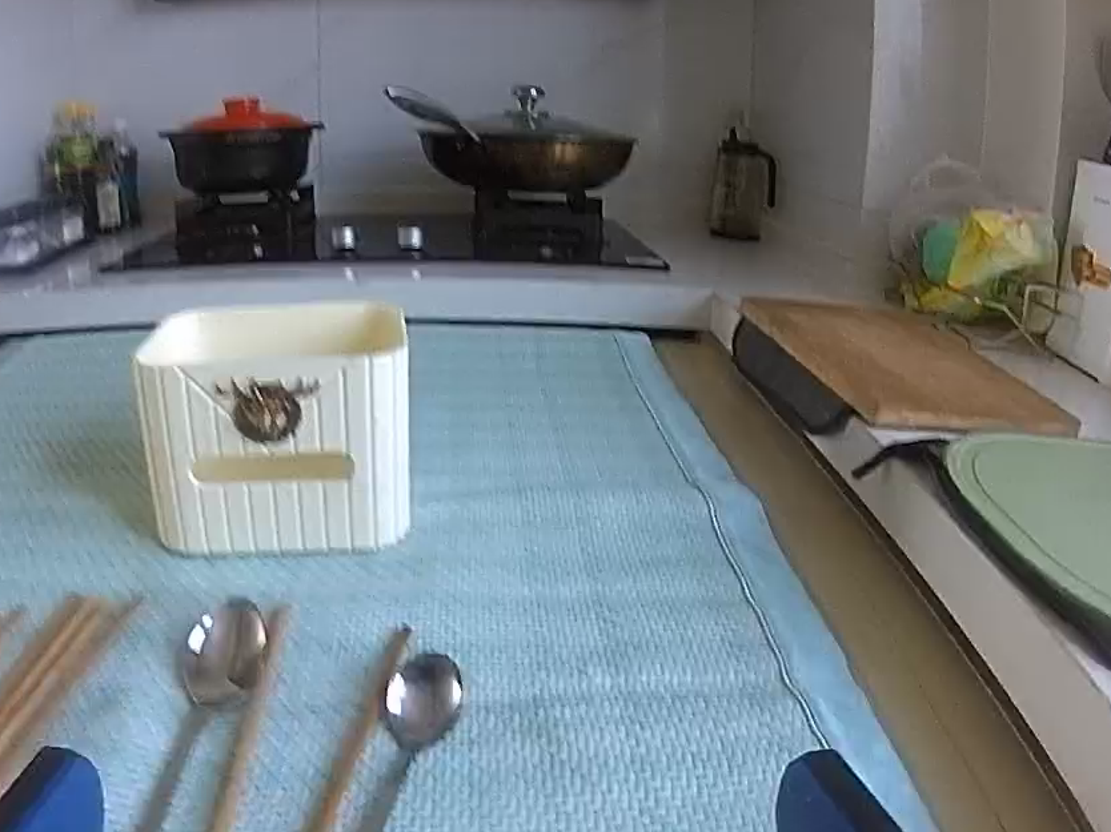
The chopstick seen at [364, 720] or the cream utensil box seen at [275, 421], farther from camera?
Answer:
cream utensil box
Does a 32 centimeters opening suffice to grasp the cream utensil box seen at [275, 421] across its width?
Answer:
yep
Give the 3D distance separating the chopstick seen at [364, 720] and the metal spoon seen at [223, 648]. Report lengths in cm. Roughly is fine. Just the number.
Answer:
8
